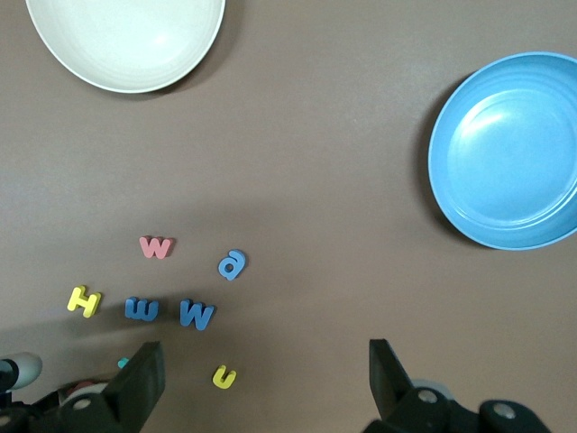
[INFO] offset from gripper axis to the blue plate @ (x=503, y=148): 24.1 centimetres right; 10.9 centimetres up
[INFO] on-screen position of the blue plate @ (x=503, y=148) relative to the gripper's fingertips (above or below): above
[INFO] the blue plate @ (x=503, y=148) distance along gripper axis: 21.8 centimetres
